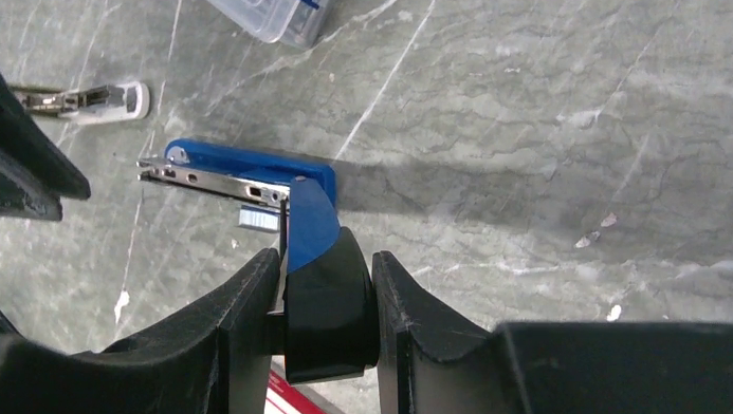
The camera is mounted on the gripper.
Work out how far the spot at pixel (506, 26) is from the camera's viewpoint. Tell me briefly.

Roughly 21.8 cm from the viewpoint.

Estimate the distance between the camera and the spot at pixel (599, 118). Tell me briefly.

Estimated at 19.8 cm.

Given the spot at pixel (183, 173) and the spot at pixel (574, 192), return the one closer to the camera. Tell me briefly.

Looks like the spot at pixel (574, 192).

What is the distance between the camera and the spot at pixel (202, 395)? Tell me briefly.

Roughly 6.8 cm from the viewpoint.

How far away from the viewer does the spot at pixel (500, 154) sit? Answer in a sentence.

It's roughly 22.0 cm from the lens.

Based on this photo, what's the distance between the spot at pixel (202, 395) and the spot at pixel (618, 128)? Tell me briefly.

~19.1 cm

Quick one: depth of the spot at pixel (618, 128)? Tell me briefly.

Looks like 19.5 cm.

